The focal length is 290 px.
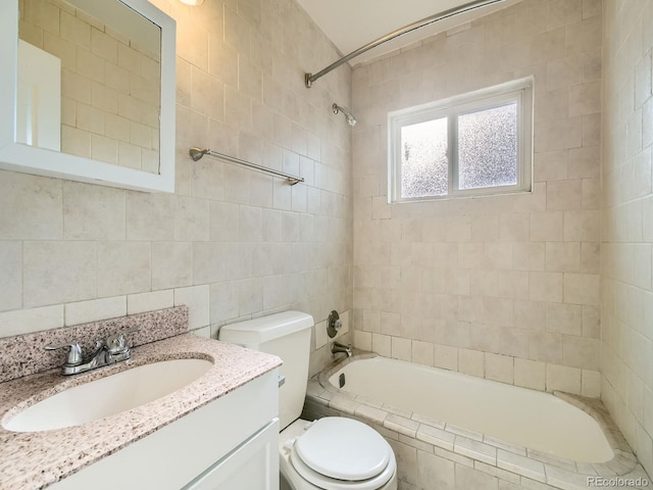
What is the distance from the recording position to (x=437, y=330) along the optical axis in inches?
81.4

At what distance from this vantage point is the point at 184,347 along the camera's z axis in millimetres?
1004

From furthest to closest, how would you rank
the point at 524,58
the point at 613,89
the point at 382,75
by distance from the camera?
the point at 382,75 > the point at 524,58 > the point at 613,89

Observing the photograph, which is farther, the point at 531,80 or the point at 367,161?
the point at 367,161

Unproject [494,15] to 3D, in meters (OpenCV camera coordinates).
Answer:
(1.07, -1.46, 1.86)

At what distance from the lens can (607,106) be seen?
1523mm

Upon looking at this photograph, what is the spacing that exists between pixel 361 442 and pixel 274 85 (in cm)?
183

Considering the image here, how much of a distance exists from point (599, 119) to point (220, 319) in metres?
2.26

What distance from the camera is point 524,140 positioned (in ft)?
6.14

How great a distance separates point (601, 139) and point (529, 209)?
0.49 m

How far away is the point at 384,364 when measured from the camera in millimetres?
2182

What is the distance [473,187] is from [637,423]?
1424mm

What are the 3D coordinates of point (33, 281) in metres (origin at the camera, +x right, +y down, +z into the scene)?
(-0.82, 0.10, 0.81)

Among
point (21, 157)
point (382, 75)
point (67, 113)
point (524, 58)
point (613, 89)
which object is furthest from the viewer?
point (382, 75)

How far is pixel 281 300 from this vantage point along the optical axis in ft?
5.46

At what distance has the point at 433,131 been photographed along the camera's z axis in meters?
2.20

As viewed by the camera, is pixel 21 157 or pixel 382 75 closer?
pixel 21 157

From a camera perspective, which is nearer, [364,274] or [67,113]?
[67,113]

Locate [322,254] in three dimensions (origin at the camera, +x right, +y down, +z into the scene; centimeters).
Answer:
(-2, 7, 203)

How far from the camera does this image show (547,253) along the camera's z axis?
1740 millimetres

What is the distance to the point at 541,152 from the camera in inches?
68.7

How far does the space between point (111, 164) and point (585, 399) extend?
2502 millimetres

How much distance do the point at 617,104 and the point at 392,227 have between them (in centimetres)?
133
